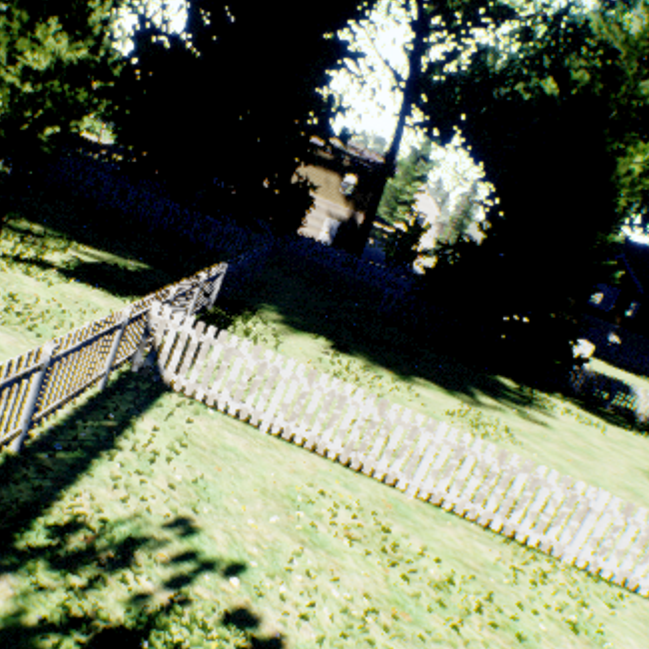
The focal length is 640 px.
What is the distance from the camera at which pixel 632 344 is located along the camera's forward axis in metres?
64.1

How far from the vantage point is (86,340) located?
25.2ft

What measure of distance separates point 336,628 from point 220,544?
1.45m

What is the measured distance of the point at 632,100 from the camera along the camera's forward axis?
82.1 feet

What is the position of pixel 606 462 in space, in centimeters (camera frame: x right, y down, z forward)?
(737, 370, 1856)

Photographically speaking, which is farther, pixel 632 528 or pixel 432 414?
pixel 432 414

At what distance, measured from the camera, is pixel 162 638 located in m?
5.21

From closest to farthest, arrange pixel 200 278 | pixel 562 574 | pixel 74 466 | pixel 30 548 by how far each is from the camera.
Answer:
pixel 30 548
pixel 74 466
pixel 562 574
pixel 200 278

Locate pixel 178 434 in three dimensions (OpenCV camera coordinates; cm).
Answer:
(-211, 157, 892)

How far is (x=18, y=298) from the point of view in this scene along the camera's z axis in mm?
11175

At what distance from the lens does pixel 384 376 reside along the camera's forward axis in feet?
57.6

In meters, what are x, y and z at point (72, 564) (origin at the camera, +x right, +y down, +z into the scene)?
(-2.27, 2.16, 5.47)

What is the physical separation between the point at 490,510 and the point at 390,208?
69953mm

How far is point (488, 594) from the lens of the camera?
8.39 m

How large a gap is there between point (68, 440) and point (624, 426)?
2275 centimetres

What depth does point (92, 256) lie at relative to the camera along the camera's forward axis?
18.3 meters

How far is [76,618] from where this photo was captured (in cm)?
491

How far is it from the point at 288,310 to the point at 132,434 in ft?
42.0

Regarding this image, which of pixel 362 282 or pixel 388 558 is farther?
pixel 362 282

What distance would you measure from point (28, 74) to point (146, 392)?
7265mm

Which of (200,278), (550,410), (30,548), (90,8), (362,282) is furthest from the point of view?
(362,282)

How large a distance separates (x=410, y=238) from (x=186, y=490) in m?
47.5

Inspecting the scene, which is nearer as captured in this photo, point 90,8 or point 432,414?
point 90,8
